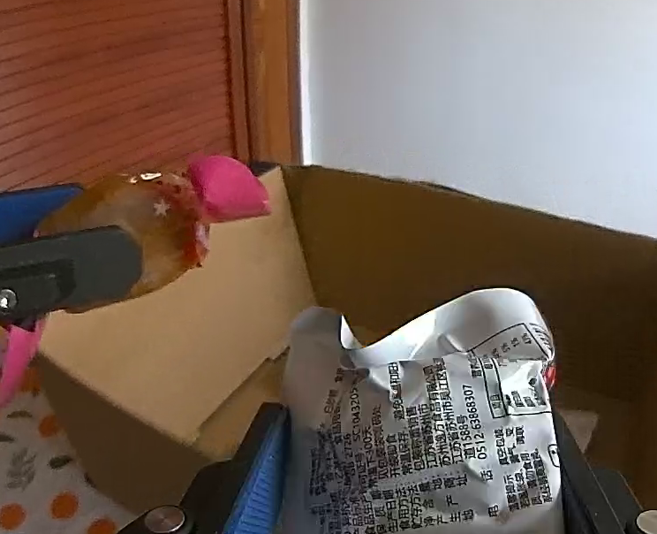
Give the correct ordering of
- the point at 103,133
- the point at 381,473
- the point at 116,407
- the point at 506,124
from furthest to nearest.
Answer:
1. the point at 506,124
2. the point at 103,133
3. the point at 116,407
4. the point at 381,473

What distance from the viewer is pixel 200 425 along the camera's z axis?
339 mm

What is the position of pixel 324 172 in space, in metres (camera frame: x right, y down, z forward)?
(-0.004, -0.066, 0.383)

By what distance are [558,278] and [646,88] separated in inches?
62.38

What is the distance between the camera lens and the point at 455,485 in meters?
0.09

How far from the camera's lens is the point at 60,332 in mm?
253

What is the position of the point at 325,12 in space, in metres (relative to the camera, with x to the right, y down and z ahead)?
(-0.038, -1.014, 2.019)

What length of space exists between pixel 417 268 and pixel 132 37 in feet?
2.59

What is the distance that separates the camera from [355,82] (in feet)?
6.88

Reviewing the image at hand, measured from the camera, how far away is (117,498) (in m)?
0.28

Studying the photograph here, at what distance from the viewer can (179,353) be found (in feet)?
1.06

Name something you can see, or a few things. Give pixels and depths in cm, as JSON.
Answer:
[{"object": "red snack packet", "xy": [176, 221], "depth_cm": 13.8}, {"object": "box", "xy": [642, 309], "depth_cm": 29.6}, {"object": "silver packet", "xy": [423, 451], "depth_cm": 9.2}]

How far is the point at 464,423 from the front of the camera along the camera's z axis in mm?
93

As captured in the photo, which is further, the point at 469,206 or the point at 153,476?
the point at 469,206

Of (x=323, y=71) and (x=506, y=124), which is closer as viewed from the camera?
(x=506, y=124)

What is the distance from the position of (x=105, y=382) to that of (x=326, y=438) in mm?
213

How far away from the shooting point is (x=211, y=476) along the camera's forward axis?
9.1cm

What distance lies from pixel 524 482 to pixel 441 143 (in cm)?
203.8
